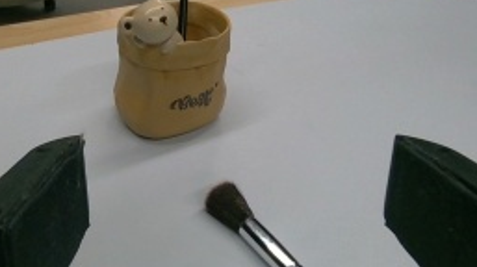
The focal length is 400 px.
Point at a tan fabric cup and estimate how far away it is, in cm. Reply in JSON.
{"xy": [169, 91], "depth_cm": 27.0}
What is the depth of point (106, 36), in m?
0.416
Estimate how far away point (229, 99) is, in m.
0.345
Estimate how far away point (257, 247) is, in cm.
22.5
